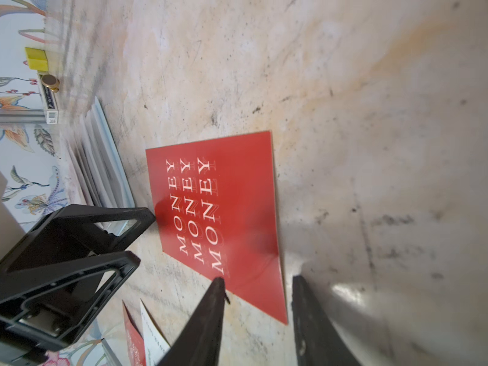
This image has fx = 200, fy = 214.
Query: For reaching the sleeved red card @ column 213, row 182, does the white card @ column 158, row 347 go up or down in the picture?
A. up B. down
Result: A.
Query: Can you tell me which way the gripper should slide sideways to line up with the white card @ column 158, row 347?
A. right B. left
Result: B.
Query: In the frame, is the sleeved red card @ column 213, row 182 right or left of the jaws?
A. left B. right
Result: A.
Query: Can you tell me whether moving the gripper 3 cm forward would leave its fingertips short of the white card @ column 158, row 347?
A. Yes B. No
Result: A.
